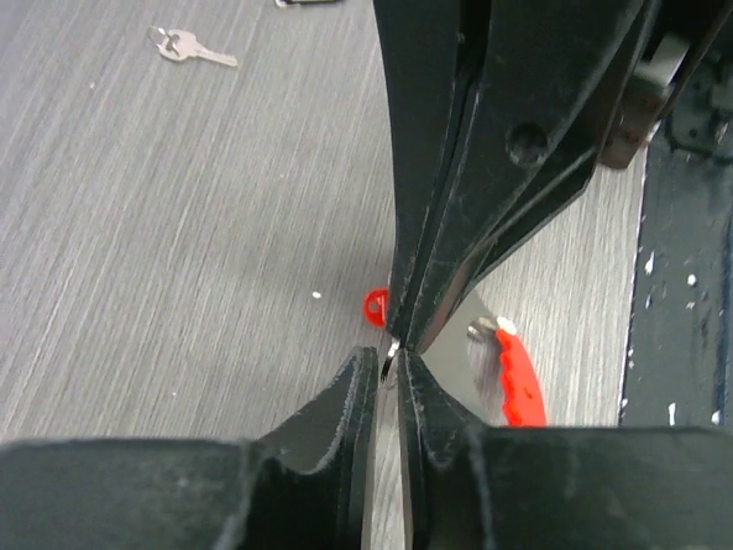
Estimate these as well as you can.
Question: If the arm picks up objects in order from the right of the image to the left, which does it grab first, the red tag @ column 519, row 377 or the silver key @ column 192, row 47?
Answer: the red tag

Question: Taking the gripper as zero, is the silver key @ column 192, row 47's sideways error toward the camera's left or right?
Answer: left

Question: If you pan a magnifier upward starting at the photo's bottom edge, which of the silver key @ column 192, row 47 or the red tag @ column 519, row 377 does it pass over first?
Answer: the red tag

